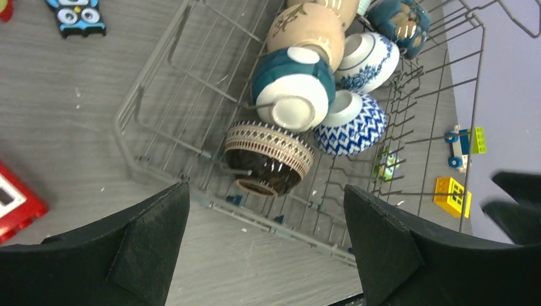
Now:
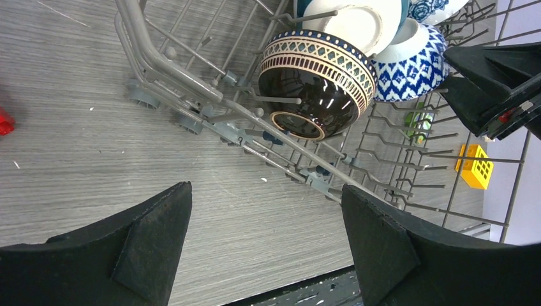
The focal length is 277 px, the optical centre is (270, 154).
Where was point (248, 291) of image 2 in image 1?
out of view
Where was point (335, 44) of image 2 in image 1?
[271, 130]
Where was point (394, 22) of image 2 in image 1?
[323, 102]
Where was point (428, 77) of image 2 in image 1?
[366, 135]
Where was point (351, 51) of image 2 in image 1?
[284, 133]
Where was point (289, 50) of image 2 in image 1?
[240, 136]
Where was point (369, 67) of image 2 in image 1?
[300, 140]
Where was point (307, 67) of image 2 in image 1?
[252, 148]
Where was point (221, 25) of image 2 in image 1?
[199, 112]
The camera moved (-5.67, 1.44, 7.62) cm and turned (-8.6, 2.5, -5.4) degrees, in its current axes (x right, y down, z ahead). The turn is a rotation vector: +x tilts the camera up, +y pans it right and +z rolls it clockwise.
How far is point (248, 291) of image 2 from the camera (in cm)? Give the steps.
Match in image 1: out of view, so can't triangulate
Depth ≈ 33.9 cm
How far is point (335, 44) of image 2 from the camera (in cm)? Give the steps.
Match in image 1: (271, 130)
Lens distortion: small
With the camera's turn undone = (271, 130) rotated by (8.6, -2.5, 5.4) degrees = (263, 87)
Shift in x = 263 - 335 = -72 px
Pixels from centre = 263 - 270 = -7 px
Depth = (focal length * move right - pixels from centre * move ahead) / shift = (277 * (-5.67) - (-7) * 7.62) / (-72) = (-1570.59 - (-53.34)) / (-72) = -1517.25 / (-72) = 21.1 cm
